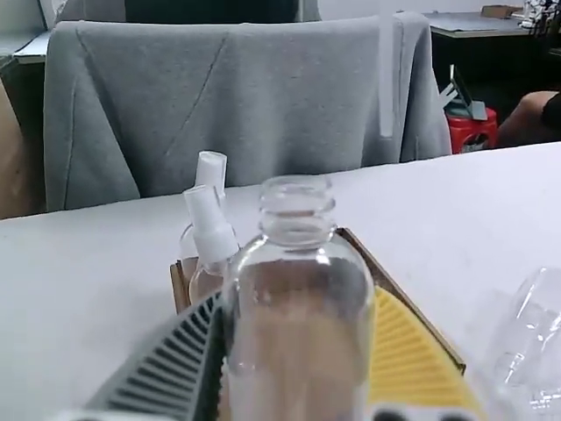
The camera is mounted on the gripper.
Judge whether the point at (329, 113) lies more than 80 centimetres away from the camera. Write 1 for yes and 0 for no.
0
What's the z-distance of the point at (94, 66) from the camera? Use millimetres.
Estimated at 395 millimetres.
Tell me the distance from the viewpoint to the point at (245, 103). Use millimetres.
That's 427 millimetres.
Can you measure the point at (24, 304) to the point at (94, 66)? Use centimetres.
I'd say 23.1 centimetres.
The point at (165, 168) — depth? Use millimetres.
The point at (165, 168) sits about 455 millimetres away.
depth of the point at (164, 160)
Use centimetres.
Its depth is about 45.1 centimetres.
